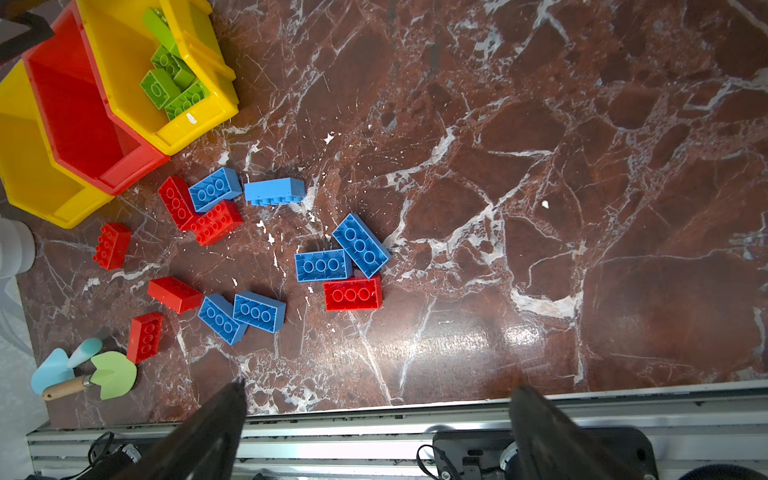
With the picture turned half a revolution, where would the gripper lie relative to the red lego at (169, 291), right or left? left
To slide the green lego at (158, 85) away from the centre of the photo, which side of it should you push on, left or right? right
